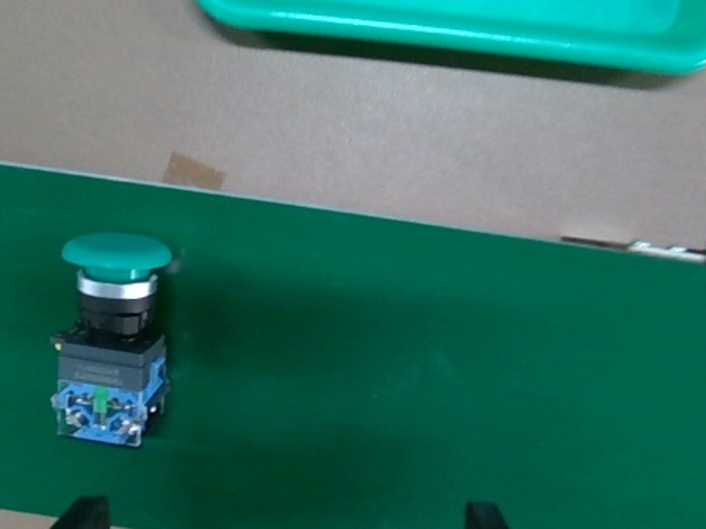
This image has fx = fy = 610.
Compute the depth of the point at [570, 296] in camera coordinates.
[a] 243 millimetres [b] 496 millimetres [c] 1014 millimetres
a
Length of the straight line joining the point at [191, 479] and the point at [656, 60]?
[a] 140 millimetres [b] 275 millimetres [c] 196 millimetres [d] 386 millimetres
b
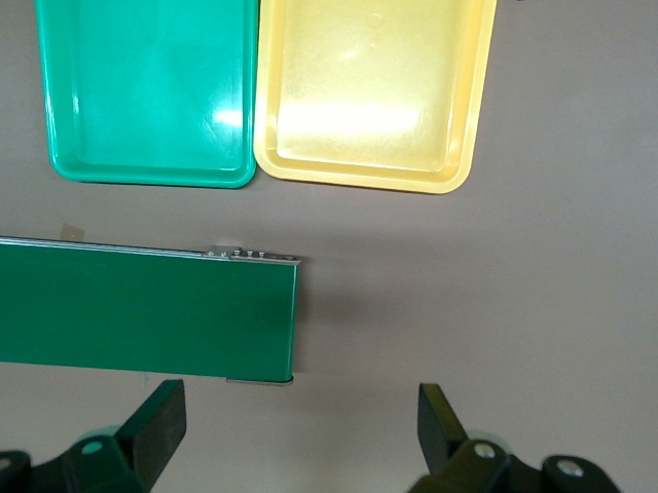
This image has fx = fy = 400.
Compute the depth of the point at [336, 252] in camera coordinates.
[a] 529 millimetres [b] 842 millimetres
a
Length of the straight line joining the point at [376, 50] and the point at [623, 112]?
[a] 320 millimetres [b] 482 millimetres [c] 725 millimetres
a
